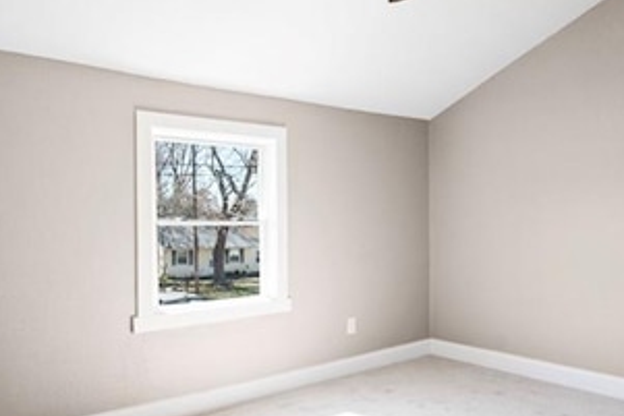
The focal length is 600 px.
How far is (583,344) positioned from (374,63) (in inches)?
95.6

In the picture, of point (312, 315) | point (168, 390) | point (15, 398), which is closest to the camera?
point (15, 398)

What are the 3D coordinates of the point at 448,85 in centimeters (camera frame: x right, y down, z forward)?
(106, -94, 471)

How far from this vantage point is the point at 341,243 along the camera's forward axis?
4.57m

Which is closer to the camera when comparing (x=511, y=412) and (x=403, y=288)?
(x=511, y=412)

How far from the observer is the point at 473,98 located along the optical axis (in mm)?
4864

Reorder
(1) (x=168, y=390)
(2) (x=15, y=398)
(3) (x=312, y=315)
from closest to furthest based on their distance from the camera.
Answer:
(2) (x=15, y=398) → (1) (x=168, y=390) → (3) (x=312, y=315)

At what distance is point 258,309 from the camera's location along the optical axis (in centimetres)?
402

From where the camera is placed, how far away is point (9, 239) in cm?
301

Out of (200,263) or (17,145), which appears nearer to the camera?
(17,145)

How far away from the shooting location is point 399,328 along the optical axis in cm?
497

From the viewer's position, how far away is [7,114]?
3018 millimetres

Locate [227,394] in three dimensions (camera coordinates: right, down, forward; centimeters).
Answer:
(-55, 120, 380)

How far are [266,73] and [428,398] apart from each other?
2373 mm

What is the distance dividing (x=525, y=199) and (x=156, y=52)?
285 cm

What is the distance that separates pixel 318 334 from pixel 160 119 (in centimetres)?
193

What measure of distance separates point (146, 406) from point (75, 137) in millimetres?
1591

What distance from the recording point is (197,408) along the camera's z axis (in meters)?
3.65

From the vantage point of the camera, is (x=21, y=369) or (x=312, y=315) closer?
(x=21, y=369)

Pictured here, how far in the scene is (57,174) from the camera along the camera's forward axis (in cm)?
317

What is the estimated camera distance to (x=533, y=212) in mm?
4483

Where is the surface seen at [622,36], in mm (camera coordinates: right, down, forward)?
(2021, -1115, 3986)

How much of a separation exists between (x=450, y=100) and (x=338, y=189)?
1251mm
